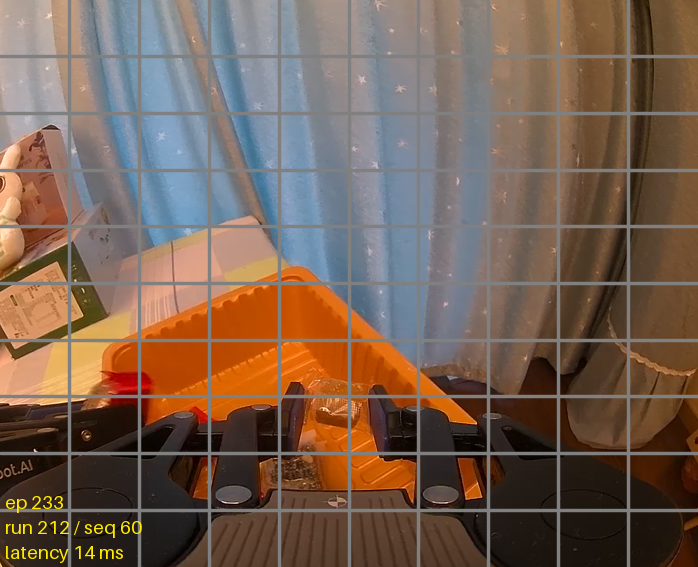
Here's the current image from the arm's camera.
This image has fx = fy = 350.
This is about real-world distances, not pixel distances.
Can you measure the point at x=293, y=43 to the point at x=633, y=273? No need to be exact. Around 1025 mm.
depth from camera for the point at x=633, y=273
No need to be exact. It's about 763 mm away.
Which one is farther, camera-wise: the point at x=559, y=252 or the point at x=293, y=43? the point at x=559, y=252
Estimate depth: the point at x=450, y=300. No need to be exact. 1020 mm or so.
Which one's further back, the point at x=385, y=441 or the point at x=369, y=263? That's the point at x=369, y=263.
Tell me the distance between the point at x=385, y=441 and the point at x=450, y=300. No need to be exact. Looks like 972 mm.
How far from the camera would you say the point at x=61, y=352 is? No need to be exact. Close to 373 mm.
